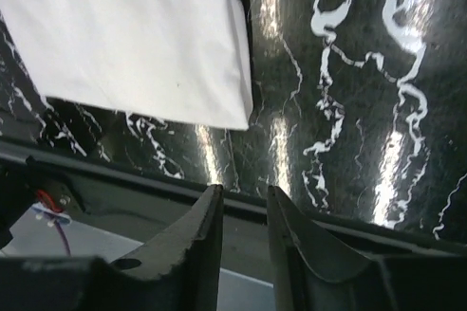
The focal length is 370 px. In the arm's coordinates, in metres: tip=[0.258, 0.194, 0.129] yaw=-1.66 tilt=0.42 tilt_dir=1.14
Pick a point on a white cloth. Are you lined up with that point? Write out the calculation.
White cloth: pixel (123, 16)
Going straight down, the gripper lands at: (320, 55)
Offset right in the picture ≈ -0.122 m
Offset up in the picture ≈ 0.018 m
Picture right, in the arm's axes = (cos(yaw), sin(yaw)) = (cos(-1.66), sin(-1.66)) = (-0.089, -0.996)
Picture up, in the arm's axes = (-sin(yaw), cos(yaw)) = (0.996, -0.089)
Move = offset right · picture right + offset up · picture up = -0.122 · (-0.089, -0.996) + 0.018 · (0.996, -0.089) = (0.029, 0.120) m
Target = tip + move = (0.258, 0.194) + (0.029, 0.120) = (0.287, 0.314) m
Length of the move = √(0.029² + 0.120²) = 0.123 m
Lined up (within 0.02 m)? 0.123 ≥ 0.02, so no
